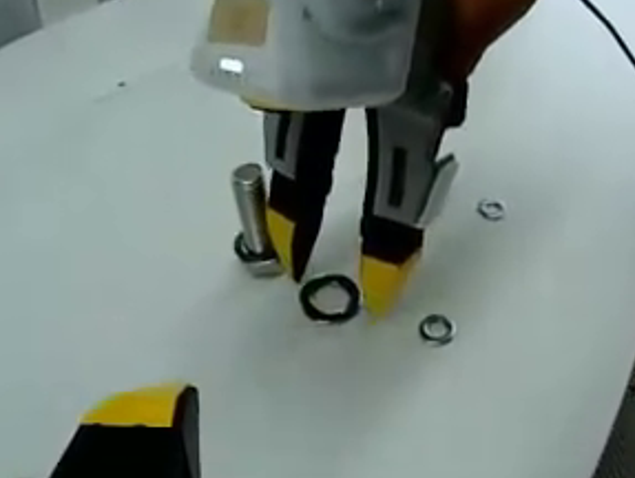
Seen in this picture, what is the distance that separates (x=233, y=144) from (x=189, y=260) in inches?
5.39

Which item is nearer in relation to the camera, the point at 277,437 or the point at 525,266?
the point at 277,437

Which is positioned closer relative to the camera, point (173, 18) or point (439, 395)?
point (439, 395)

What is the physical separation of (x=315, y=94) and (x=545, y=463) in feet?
0.603

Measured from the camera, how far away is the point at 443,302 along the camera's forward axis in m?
0.256

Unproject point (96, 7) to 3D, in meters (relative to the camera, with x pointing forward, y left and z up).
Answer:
(0.918, 0.544, 0.513)

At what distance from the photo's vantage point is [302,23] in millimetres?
119

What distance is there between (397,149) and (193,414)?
12.9cm

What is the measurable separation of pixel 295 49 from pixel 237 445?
173 mm

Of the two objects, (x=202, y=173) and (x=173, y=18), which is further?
(x=173, y=18)

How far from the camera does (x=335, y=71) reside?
128mm

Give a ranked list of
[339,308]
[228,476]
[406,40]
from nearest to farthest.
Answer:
[406,40] → [228,476] → [339,308]

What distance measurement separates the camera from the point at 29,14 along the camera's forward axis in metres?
0.850

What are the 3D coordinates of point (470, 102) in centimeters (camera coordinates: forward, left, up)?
(42.6, -14.7, 13.3)

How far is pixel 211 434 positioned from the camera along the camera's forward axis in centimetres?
20.9

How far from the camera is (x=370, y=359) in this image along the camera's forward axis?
0.234 metres

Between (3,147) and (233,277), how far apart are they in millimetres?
377

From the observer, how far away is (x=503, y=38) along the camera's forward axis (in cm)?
57.0

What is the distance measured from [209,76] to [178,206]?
0.694 ft

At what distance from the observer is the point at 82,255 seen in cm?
30.9

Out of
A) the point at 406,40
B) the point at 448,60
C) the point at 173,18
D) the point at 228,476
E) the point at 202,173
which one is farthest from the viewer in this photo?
the point at 173,18

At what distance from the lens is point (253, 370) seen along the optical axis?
0.235 meters

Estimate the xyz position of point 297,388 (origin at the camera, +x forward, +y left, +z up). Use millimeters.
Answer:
(226, 12, -74)
